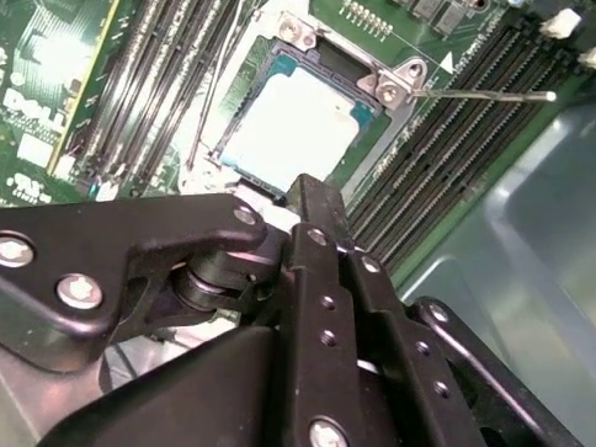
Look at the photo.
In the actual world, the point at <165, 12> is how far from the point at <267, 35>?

About 40mm

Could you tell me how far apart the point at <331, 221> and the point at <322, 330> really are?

About 65mm

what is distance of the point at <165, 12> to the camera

About 186mm

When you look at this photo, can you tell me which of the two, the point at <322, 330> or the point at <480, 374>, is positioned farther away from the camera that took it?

The point at <480, 374>

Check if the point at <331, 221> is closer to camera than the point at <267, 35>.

Yes

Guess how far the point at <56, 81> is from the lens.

About 200mm

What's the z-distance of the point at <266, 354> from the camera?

About 85mm

